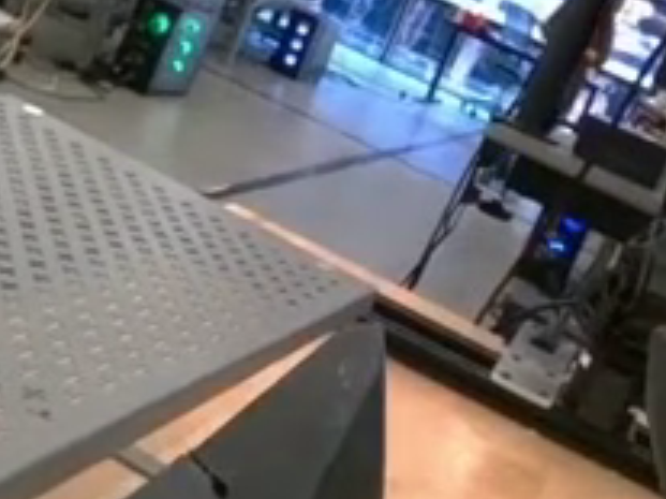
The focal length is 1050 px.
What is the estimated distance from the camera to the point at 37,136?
486 mm

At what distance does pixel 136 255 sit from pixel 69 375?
0.361 ft

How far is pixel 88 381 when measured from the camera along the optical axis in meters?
0.30

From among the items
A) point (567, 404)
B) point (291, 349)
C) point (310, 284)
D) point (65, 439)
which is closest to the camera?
point (65, 439)

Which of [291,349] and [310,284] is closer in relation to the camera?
[291,349]

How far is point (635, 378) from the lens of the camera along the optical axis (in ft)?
2.53

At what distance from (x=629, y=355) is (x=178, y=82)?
445.7 centimetres

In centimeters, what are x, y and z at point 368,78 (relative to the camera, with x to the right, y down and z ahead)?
(19.2, -87.6, 530.4)

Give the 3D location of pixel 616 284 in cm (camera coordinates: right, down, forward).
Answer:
(21.1, 2.6, 76.1)

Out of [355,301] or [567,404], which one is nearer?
[355,301]

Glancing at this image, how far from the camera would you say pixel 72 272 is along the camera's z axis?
36.3 centimetres

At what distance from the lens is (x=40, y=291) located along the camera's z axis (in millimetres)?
339

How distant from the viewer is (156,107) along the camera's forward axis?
4.73 meters

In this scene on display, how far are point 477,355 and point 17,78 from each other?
12.508 feet

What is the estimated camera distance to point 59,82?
444.6 cm

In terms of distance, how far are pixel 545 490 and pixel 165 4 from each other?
14.102 feet

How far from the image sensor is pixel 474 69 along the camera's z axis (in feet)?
17.05

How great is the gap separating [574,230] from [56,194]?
848mm

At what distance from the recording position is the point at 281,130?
513.7 centimetres

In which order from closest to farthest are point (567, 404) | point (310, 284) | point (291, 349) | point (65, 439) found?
point (65, 439) < point (291, 349) < point (310, 284) < point (567, 404)

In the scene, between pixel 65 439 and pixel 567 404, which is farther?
pixel 567 404

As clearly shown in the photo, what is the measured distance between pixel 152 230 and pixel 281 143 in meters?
4.55

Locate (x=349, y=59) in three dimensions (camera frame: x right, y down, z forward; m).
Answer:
(0.094, -0.978, 5.324)
